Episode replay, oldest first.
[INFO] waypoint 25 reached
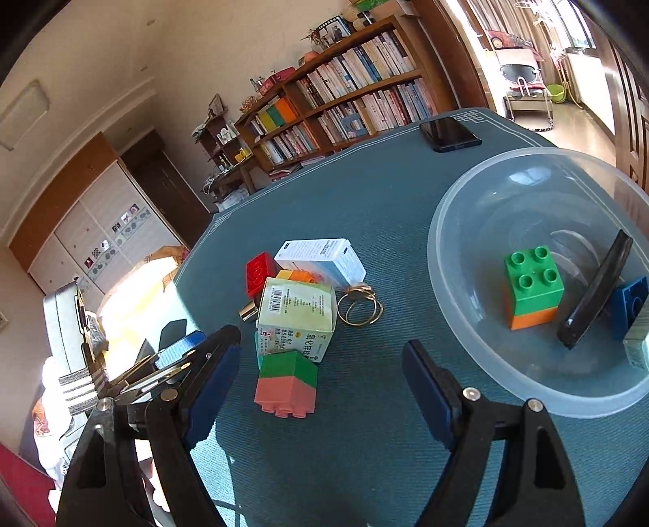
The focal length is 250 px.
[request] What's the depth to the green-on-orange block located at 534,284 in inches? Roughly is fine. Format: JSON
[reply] {"answer_in": 4}
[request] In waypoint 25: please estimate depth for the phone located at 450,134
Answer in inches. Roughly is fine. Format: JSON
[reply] {"answer_in": 12}
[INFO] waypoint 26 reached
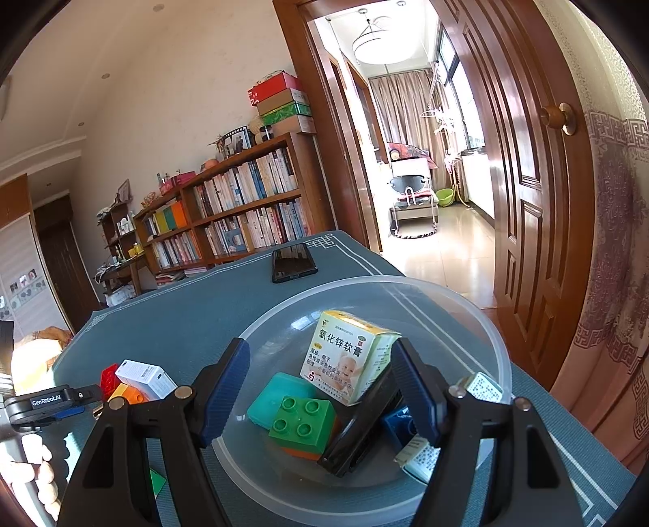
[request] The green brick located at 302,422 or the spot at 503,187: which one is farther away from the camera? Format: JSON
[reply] {"answer": "spot at 503,187"}
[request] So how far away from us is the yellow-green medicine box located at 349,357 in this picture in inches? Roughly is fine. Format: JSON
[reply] {"answer_in": 6}
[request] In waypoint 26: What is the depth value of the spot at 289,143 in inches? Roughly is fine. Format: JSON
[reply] {"answer_in": 37}
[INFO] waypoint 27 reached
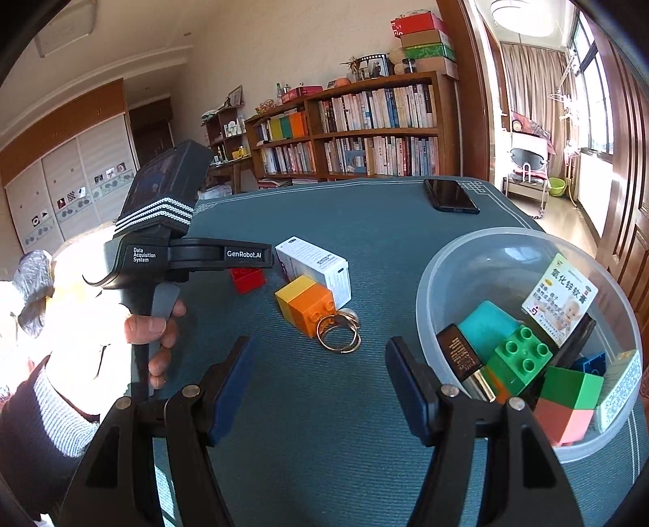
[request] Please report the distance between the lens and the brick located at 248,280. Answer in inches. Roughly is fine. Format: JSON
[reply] {"answer_in": 10}
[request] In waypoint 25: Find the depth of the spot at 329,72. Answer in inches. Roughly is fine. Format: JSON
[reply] {"answer_in": 38}
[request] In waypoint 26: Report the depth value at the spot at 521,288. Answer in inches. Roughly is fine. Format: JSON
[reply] {"answer_in": 30}
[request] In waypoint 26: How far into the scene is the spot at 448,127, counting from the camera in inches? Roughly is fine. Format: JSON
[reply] {"answer_in": 129}
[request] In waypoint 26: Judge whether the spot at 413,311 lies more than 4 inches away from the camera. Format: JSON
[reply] {"answer": true}
